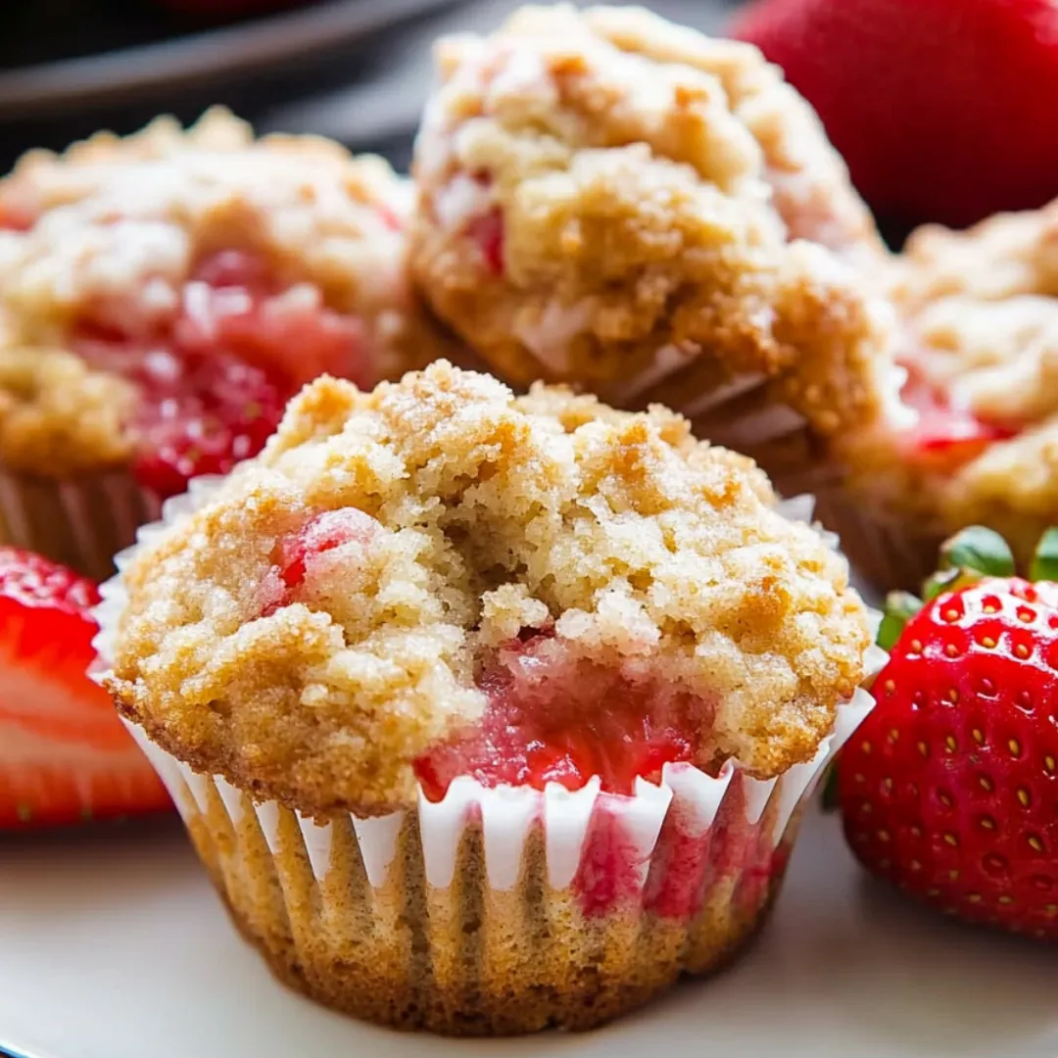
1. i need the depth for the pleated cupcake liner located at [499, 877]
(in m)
0.195 meters
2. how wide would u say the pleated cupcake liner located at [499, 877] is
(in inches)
2.2 inches
